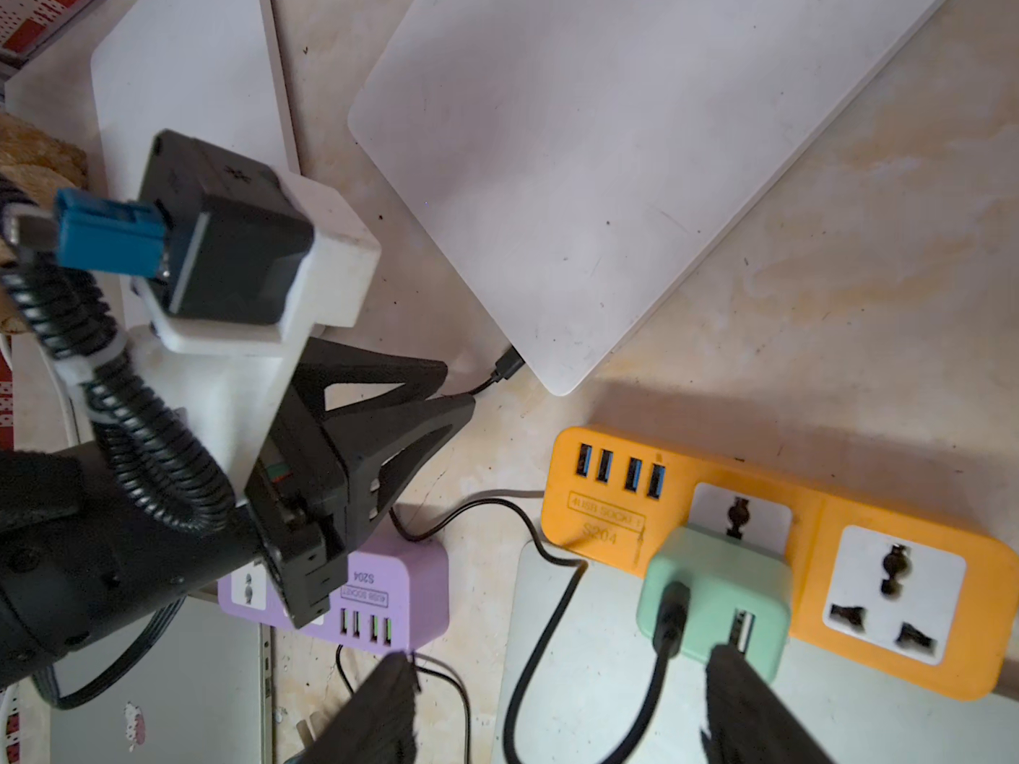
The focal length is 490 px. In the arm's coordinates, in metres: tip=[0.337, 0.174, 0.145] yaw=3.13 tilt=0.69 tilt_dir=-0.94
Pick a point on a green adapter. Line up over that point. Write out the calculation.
Green adapter: at (718, 604)
Where the gripper would land: (639, 608)
Error right in the picture ≈ 0.023 m
Error up in the picture ≈ 0.004 m
Picture right, in the arm's axes = (cos(yaw), sin(yaw)) = (cos(3.13), sin(3.13)) = (-1.000, 0.012)
Picture up, in the arm's axes = (-sin(yaw), cos(yaw)) = (-0.012, -1.000)
Move = error right · picture right + error up · picture up = 0.023 · (-1.000, 0.012) + 0.004 · (-0.012, -1.000) = (-0.023, -0.004) m
Target = tip + move = (0.337, 0.174) + (-0.023, -0.004) = (0.314, 0.170) m
Distance to move = √((-0.023)² + (-0.004)²) = 0.023 m
Lined up to begin with (within 0.02 m)? 0.023 ≥ 0.02, so no
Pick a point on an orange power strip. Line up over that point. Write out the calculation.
Orange power strip: at (905, 591)
Where the gripper would land: (639, 608)
Error right in the picture ≈ 0.074 m
Error up in the picture ≈ 0.003 m
Picture right, in the arm's axes = (cos(yaw), sin(yaw)) = (cos(3.13), sin(3.13)) = (-1.000, 0.012)
Picture up, in the arm's axes = (-sin(yaw), cos(yaw)) = (-0.012, -1.000)
Move = error right · picture right + error up · picture up = 0.074 · (-1.000, 0.012) + 0.003 · (-0.012, -1.000) = (-0.074, -0.002) m
Target = tip + move = (0.337, 0.174) + (-0.074, -0.002) = (0.263, 0.172) m
Distance to move = √((-0.074)² + (-0.002)²) = 0.074 m
Lined up to begin with (within 0.02 m)? 0.074 ≥ 0.02, so no
